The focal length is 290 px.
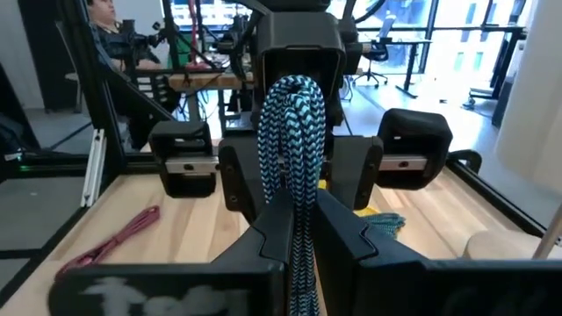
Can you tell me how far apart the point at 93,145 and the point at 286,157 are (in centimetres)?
59.5

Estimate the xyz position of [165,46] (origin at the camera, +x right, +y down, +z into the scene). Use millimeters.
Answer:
(-704, -677, 1755)

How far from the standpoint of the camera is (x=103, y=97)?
0.540m

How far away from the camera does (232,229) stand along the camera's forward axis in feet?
1.502

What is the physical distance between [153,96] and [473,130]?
3.113 metres

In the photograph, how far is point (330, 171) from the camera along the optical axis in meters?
0.161

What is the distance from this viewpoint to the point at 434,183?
1.883ft

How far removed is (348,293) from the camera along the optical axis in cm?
7.2

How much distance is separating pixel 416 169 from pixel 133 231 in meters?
0.422

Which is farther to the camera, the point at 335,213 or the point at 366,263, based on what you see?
the point at 335,213

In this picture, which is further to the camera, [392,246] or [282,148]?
[282,148]

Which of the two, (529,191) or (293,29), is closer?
(293,29)

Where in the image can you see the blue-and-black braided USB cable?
[294, 140]

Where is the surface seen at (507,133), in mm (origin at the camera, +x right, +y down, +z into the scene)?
(233, -23, 288)

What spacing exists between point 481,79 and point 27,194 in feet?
16.775

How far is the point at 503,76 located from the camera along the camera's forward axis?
11.865ft

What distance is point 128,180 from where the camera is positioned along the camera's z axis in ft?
1.955

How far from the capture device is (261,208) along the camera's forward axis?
0.501 ft
